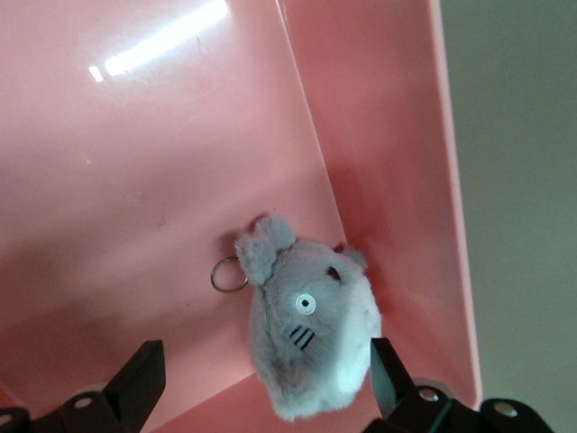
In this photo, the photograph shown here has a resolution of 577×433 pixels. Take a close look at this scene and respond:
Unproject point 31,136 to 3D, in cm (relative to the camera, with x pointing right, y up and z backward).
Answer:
(-12.0, 3.7, -15.9)

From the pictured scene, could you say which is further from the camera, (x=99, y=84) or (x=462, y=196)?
(x=462, y=196)

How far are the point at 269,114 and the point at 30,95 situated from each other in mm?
112

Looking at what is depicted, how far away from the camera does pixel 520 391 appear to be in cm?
40.5

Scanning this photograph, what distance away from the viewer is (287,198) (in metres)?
0.215

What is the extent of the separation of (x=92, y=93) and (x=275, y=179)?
0.102 m

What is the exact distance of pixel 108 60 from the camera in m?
0.161

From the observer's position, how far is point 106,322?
0.652ft

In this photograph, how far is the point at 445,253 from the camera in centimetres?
15.4

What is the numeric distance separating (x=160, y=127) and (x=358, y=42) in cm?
10.4

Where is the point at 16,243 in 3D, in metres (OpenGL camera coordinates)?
(-0.135, -0.012, -0.170)

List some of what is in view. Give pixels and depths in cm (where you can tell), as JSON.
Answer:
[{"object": "metal keyring", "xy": [229, 275]}, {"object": "pink bin", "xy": [135, 180], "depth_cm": 18.1}]

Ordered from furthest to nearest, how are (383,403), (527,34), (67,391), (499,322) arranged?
(499,322) > (527,34) > (67,391) > (383,403)

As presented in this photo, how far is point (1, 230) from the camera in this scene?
0.167 meters

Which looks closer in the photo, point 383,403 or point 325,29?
point 383,403

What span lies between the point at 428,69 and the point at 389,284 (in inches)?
5.19

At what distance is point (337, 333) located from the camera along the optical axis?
0.161m

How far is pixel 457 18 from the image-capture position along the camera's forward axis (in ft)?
0.734
